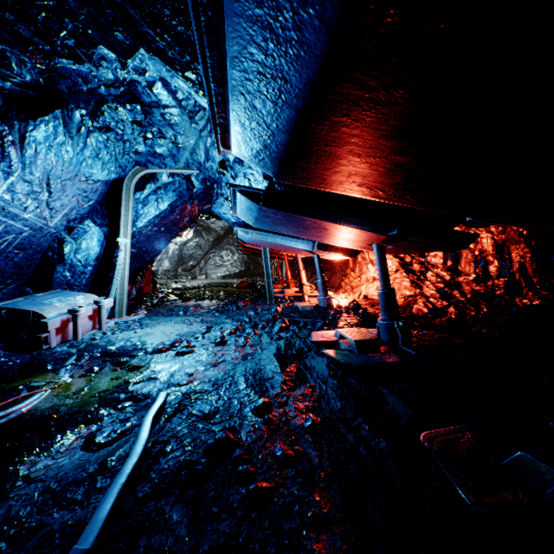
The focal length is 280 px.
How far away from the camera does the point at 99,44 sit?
2.16 meters

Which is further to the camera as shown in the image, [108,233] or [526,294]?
[108,233]

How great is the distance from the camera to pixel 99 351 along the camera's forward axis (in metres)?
4.68

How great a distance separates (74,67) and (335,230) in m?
3.06

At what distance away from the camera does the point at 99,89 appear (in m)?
4.49

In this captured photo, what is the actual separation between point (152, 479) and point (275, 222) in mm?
3046

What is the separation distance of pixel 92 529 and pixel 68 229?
623 centimetres

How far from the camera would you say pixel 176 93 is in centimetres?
472

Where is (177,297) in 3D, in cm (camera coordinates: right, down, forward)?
(-446, 91, 1245)

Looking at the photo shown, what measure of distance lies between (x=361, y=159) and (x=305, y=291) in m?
8.57

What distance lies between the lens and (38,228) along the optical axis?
5379 mm

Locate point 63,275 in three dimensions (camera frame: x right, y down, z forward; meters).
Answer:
(-4.67, -0.03, 6.06)

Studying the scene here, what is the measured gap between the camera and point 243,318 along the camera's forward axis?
6445 millimetres

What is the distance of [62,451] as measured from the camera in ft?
7.13

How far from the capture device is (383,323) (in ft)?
13.6

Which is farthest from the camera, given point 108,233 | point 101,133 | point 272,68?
point 108,233

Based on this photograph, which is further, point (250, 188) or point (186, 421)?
point (250, 188)

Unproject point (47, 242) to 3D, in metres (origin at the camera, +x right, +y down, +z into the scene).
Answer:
(-4.77, -0.71, 5.75)

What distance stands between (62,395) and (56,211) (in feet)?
13.2

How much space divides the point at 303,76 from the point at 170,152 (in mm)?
6184

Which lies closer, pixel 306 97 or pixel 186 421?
pixel 306 97

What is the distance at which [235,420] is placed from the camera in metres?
2.48

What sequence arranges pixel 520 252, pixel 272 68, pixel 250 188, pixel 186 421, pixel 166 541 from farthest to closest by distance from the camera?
1. pixel 520 252
2. pixel 250 188
3. pixel 186 421
4. pixel 166 541
5. pixel 272 68
